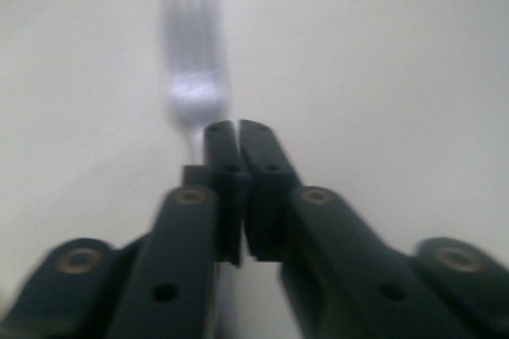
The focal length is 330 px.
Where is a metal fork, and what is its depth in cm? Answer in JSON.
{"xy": [198, 93], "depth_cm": 13.8}
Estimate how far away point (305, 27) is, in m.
0.149
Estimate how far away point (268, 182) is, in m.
0.083
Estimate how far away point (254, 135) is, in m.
0.102
